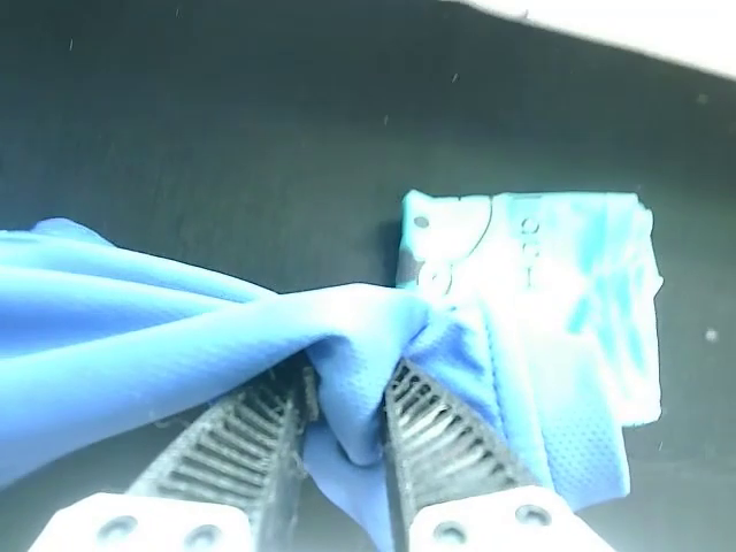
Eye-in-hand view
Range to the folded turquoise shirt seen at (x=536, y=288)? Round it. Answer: roughly 32 centimeters
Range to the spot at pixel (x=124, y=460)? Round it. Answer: roughly 27 centimeters
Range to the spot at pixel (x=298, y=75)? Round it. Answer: roughly 35 centimeters
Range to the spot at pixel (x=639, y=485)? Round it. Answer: roughly 33 centimeters
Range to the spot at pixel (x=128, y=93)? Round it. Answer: roughly 33 centimeters
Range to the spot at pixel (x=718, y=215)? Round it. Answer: roughly 38 centimeters
